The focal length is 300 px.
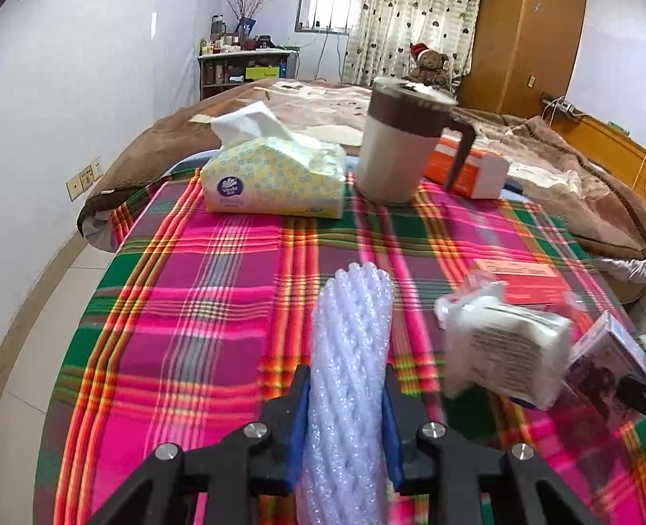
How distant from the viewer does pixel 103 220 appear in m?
0.508

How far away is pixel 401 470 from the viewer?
0.061 m

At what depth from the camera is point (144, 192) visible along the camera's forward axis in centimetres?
33.8

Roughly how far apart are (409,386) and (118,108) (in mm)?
1644

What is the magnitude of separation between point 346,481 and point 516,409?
5.69 inches

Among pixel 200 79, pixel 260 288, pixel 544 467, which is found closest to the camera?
pixel 544 467

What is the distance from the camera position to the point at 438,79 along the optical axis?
201.9 cm

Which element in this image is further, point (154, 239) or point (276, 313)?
point (154, 239)

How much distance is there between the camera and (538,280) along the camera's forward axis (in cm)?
22.3

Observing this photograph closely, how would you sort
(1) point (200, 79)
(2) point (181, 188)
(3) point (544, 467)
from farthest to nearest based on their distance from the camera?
(1) point (200, 79), (2) point (181, 188), (3) point (544, 467)

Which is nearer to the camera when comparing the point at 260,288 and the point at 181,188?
the point at 260,288

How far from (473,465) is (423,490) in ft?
0.048

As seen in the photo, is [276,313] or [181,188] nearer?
[276,313]

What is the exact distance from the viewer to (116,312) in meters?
0.179

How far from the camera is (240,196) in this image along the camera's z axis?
0.263 metres

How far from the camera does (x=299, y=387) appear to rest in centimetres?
9.5

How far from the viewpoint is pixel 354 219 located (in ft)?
0.951

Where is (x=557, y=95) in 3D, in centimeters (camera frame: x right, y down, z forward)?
(162.4, -128.9, 139.7)

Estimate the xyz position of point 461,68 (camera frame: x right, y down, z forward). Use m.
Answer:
(1.117, -1.700, 1.944)

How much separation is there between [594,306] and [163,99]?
6.835ft

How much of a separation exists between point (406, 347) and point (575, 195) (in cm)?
103.8

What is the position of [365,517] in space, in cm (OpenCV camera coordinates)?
(1.2, 7.7, 6.6)

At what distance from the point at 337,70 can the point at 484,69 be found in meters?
1.196
